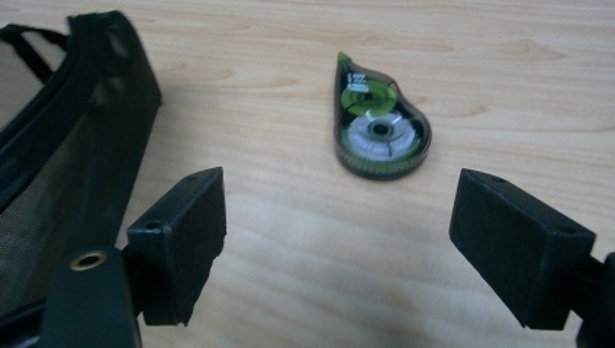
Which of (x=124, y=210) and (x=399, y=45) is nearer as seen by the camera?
(x=124, y=210)

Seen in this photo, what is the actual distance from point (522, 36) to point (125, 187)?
275 mm

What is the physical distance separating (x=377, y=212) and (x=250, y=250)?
0.202 feet

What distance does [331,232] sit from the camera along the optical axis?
144 millimetres

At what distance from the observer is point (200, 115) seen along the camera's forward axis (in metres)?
0.204

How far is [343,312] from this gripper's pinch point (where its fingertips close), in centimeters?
4.9

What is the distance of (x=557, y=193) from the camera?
145 millimetres

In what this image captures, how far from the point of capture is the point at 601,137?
6.36 inches

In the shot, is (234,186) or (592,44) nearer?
(234,186)

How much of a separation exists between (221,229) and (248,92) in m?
0.140

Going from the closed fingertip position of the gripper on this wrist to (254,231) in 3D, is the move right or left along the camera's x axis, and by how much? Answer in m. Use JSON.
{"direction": "left", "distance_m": 0.034}

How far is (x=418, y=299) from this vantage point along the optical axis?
0.405 feet

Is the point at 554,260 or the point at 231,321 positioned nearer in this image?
the point at 554,260

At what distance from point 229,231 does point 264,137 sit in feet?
0.203

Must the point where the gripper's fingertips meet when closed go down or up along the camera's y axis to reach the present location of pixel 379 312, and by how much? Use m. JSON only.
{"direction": "down", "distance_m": 0.047}

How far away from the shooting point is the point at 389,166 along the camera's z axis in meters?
0.150

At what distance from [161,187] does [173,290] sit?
117 mm

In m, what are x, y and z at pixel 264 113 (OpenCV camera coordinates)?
(-0.027, -0.038, 0.199)

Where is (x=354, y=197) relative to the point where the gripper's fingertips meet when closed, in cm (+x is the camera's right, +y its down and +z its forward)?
(1.4, 0.5, 4.2)

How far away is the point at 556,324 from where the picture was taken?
68 mm

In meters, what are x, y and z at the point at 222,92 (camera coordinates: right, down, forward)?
(-0.058, -0.056, 0.217)

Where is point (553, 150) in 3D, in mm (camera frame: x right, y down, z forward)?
(126, -12, 160)

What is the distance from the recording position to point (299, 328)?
0.399 ft

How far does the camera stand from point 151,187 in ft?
0.562

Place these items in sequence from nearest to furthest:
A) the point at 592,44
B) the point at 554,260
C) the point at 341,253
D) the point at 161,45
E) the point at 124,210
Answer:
the point at 554,260 → the point at 341,253 → the point at 124,210 → the point at 592,44 → the point at 161,45

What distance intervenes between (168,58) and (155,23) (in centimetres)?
6.8

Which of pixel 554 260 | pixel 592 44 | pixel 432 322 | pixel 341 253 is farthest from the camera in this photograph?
pixel 592 44
